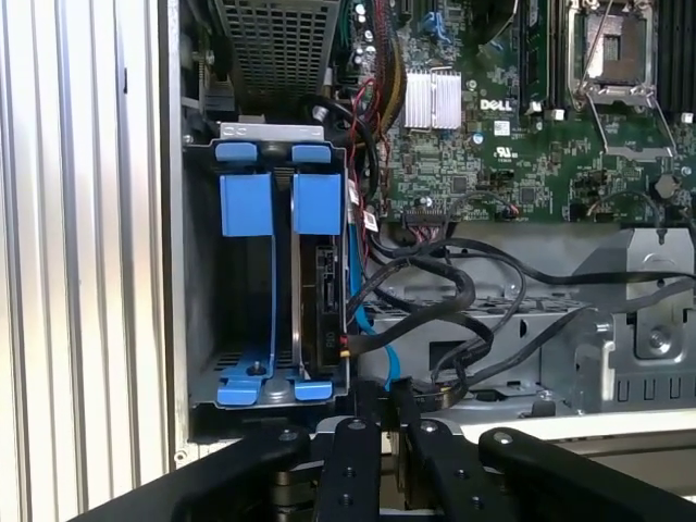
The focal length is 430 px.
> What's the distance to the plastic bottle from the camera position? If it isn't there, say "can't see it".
can't see it
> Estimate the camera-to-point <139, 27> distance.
320 millimeters
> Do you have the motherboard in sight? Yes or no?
Yes
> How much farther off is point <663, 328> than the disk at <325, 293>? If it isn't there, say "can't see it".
88 millimeters
